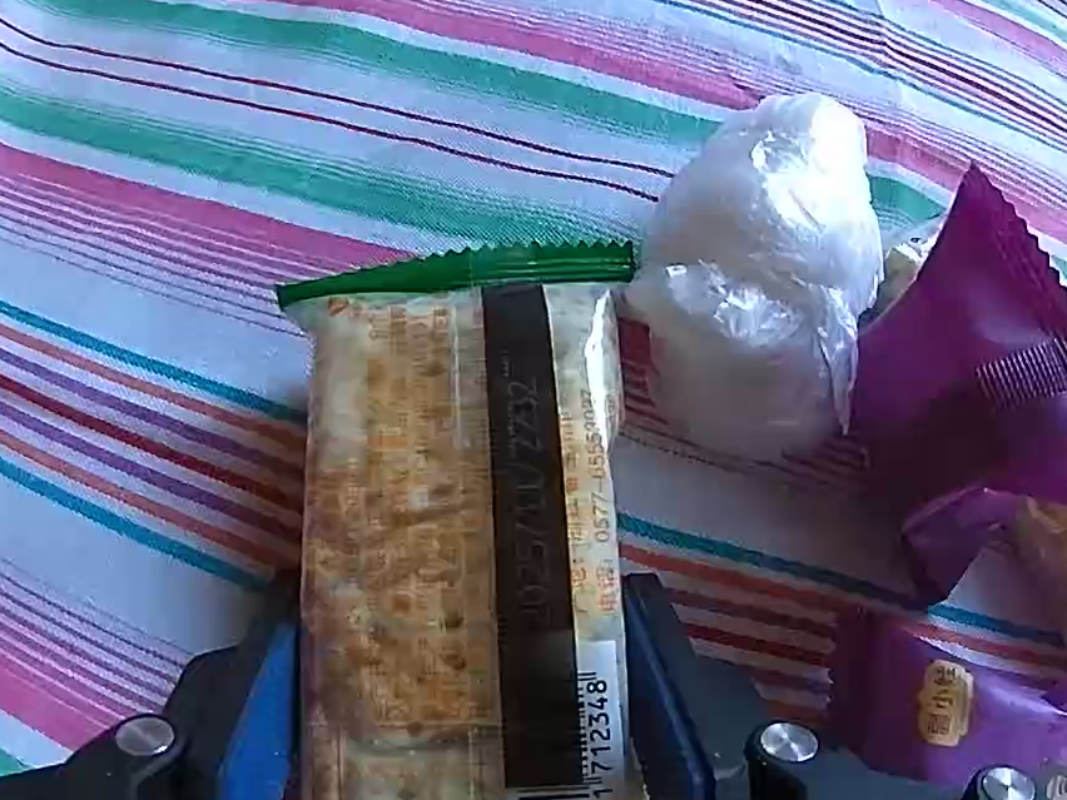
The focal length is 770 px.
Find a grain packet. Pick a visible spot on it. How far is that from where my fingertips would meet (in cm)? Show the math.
Where the fingertips would meet: at (469, 604), depth ≈ 12.9 cm
Grain packet: at (463, 649), depth ≈ 9.8 cm
Ahead = object depth - fingertip depth = 9.8 - 12.9 = -3.1 cm
Right of the fingertips ≈ -0.1 cm
Down from the fingertips ≈ -0.3 cm
Straight-line distance = √(ahead² + right² + down²) = √((-3.1)² + (-0.1)² + (-0.3)²) = 3.1 cm
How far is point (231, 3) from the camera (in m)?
0.19
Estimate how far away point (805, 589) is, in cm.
12.3
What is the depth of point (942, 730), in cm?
9.2
